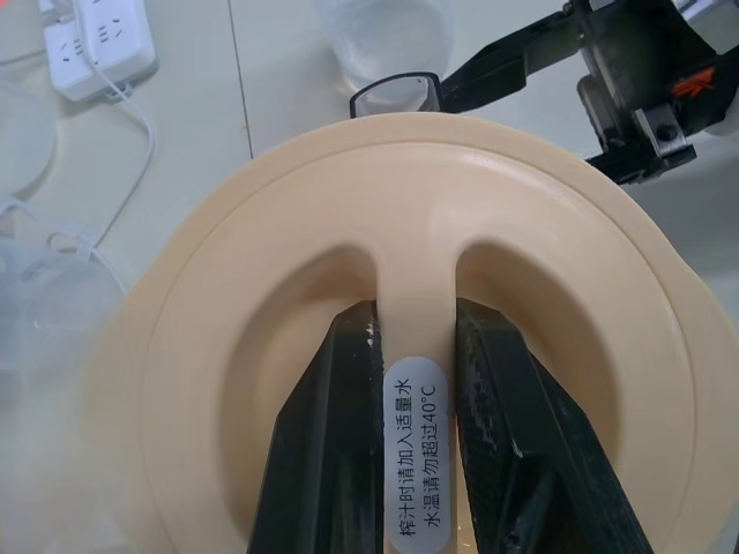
nearer the camera, the spot at 337,406 or the spot at 627,279: the spot at 337,406
the spot at 380,249 camera range: 9 centimeters
line length the spot at 329,137 to the spot at 627,279: 7 centimeters
d(the spot at 337,406, the spot at 9,64): 51 centimeters
closer to camera (the spot at 9,64 vs the spot at 678,300): the spot at 678,300
the spot at 678,300 / the spot at 84,301 distance: 39 centimeters
